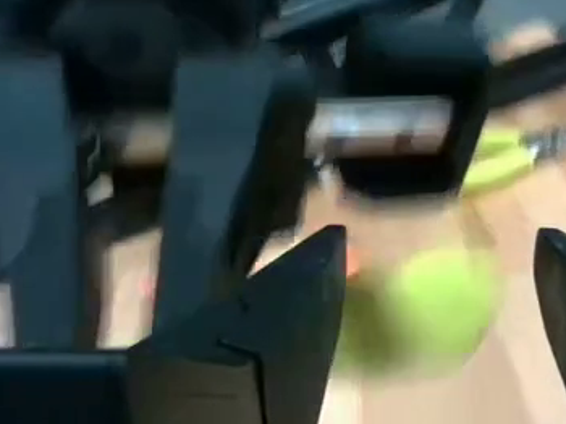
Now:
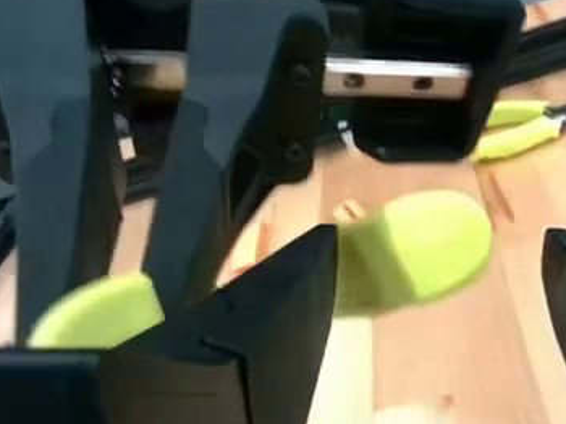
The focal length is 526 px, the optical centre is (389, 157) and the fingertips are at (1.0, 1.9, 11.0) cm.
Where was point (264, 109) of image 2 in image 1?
[253, 176]
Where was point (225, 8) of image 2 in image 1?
[210, 81]
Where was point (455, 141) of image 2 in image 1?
[437, 186]
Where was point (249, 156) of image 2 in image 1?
[241, 218]
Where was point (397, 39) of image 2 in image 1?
[375, 89]
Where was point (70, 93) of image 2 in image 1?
[53, 174]
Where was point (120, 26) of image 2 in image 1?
[96, 92]
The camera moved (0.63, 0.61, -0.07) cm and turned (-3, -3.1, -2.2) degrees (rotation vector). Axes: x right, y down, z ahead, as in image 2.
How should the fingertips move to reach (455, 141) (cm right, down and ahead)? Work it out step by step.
In image 1: (437, 186)
Lens distortion: small
Corrected for the turn = (437, 186) rotated by (3, 3.1, 2.2) degrees = (465, 161)
Shift in y = 161 - 141 = 20 px
Pixels from centre = 161 - 157 = 4 px
Depth = (focal length * move down - pixels from centre * move ahead) / shift = (526 * 0.61 - 4 * (-0.07)) / 20 = (320.86 - (-0.28)) / 20 = 321.14 / 20 = 16.1 cm
Right of the camera = (x - centre x) * depth / focal length = (455 - 389) * 16.1 / 526 = 2.0 cm
Down from the camera = (y - centre y) * depth / focal length = (141 - 157) * 16.1 / 526 = -0.5 cm
Offset = (right, down, depth) - fingertips = (2.0, -0.5, 16.1) - (1.0, 1.9, 11.0) = (1.0, -2.4, 5.1) cm
Between the fingers? no
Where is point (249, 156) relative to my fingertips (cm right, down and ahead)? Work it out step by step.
In image 1: (241, 218)
Lens distortion: small
Corrected for the turn = (241, 218) rotated by (3, 3.1, 2.2) degrees = (270, 185)
Shift in y = 185 - 156 = 29 px
Pixels from centre = 185 - 157 = 28 px
Depth = (focal length * move down - pixels from centre * move ahead) / shift = (526 * 0.61 - 28 * (-0.07)) / 29 = (320.86 - (-1.96)) / 29 = 322.82 / 29 = 11.1 cm
Right of the camera = (x - centre x) * depth / focal length = (249 - 389) * 11.1 / 526 = -3.0 cm
Down from the camera = (y - centre y) * depth / focal length = (156 - 157) * 11.1 / 526 = 0.0 cm
Offset = (right, down, depth) - fingertips = (-3.0, 0.0, 11.1) - (1.0, 1.9, 11.0) = (-4.0, -1.9, 0.1) cm
Between the fingers? maybe
